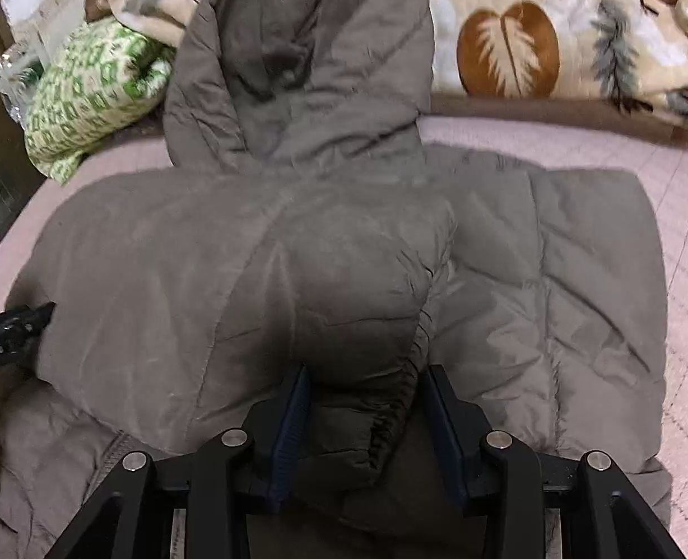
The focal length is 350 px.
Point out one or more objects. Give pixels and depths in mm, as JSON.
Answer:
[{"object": "elastic sleeve cuff", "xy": [387, 424], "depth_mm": 100}, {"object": "large grey-brown quilted hooded jacket", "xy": [538, 289], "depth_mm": 116}]

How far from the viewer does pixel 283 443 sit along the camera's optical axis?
7.4 cm

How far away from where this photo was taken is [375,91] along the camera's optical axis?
0.779 ft

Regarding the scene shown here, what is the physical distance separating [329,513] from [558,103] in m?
0.390

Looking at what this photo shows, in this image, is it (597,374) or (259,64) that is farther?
(259,64)

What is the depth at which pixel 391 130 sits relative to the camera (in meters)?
0.242

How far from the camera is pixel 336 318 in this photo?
0.352ft

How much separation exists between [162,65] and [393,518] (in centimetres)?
55.4

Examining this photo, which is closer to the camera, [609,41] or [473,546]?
[473,546]

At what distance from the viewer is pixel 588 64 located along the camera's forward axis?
0.218 metres

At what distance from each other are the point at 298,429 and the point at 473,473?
0.047 metres

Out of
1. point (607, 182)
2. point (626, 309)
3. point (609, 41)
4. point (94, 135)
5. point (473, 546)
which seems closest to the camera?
point (473, 546)

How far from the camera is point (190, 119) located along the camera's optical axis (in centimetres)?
28.9

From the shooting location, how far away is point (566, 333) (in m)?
0.104

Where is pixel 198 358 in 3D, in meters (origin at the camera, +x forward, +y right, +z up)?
(0.113, -0.052, -0.028)

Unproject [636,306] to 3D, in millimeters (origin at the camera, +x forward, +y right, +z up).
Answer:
(102, 118, -11)

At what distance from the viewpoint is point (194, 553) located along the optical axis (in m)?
0.040

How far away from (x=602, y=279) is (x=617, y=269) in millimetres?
11
